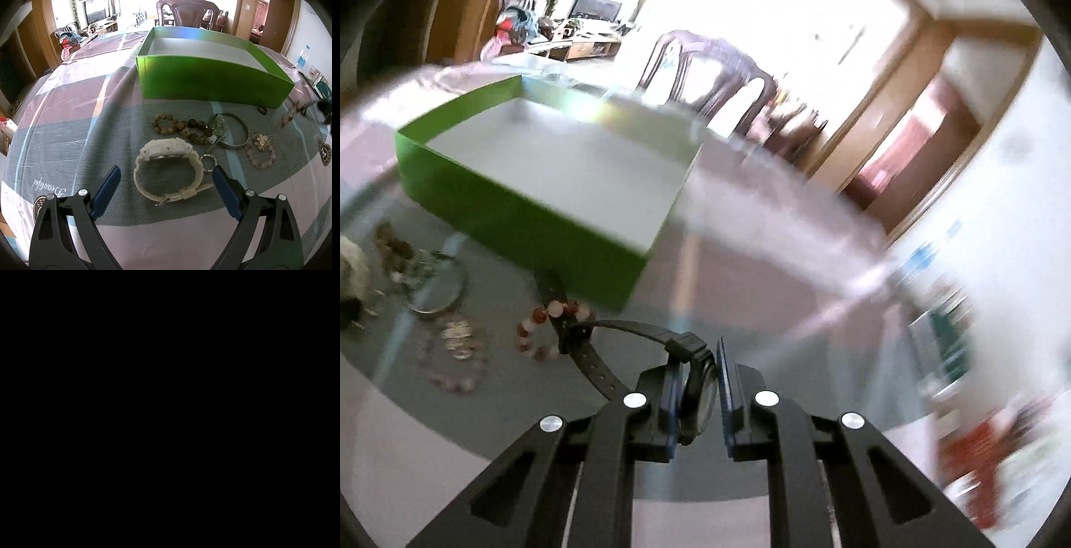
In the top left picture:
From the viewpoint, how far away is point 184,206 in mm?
113

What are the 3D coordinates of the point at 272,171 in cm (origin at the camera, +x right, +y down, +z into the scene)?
(15.1, 5.5, 12.8)

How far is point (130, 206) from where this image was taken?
111 mm

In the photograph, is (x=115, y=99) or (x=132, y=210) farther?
(x=115, y=99)

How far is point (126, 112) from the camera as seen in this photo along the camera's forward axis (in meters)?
0.177

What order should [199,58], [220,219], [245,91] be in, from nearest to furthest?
1. [220,219]
2. [199,58]
3. [245,91]

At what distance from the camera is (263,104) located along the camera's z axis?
0.185m

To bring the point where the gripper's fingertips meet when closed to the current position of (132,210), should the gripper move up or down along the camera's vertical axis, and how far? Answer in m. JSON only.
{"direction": "down", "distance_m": 0.045}

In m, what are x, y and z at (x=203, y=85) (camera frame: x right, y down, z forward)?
(0.053, -0.065, 0.165)

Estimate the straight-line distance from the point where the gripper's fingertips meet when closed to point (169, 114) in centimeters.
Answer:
6.3

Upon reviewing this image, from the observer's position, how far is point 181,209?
111 mm

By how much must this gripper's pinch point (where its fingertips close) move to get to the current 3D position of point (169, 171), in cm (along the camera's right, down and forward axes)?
(0.4, 0.8, 0.2)

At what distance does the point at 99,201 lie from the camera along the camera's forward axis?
6.5 centimetres

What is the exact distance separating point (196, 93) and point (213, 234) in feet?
0.606

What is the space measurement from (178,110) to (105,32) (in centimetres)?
431.8

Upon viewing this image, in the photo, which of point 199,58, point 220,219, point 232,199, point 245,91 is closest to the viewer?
point 232,199

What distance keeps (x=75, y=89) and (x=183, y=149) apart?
25.9 centimetres

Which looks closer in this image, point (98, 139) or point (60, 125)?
point (98, 139)

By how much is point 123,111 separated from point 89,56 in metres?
0.327

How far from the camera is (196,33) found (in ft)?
0.815

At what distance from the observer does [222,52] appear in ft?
0.930

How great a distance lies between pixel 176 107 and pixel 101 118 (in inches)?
4.09

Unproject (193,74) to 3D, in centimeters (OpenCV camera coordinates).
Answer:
(3.5, -7.4, 15.0)

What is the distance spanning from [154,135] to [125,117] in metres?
0.051

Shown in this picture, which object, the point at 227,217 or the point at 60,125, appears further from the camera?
the point at 60,125

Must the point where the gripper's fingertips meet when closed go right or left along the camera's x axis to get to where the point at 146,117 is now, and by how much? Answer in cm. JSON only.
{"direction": "left", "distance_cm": 2.6}

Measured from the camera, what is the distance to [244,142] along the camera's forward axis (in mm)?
152
